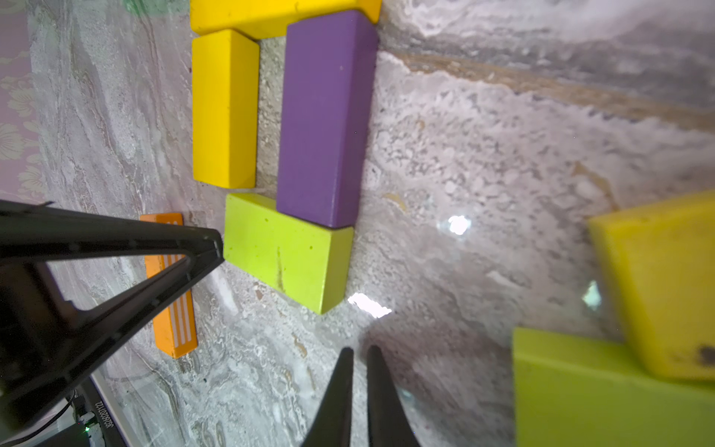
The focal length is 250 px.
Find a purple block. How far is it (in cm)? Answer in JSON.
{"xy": [331, 47], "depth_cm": 7.6}
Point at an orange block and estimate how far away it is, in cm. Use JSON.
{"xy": [175, 325], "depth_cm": 16.2}
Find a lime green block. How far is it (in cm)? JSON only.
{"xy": [294, 253], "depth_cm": 9.3}
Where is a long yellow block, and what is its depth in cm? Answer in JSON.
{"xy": [224, 62], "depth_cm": 10.3}
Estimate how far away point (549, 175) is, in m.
0.064
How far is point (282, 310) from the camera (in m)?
0.123
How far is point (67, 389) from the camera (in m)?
0.088
